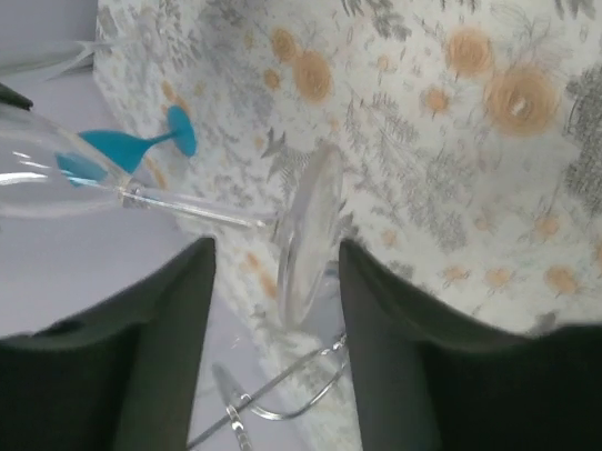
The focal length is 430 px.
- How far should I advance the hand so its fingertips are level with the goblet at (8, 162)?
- 5.8 centimetres
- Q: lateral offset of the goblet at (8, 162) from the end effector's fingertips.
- Left 12.6 centimetres
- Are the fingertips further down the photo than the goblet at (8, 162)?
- Yes
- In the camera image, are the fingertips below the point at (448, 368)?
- No
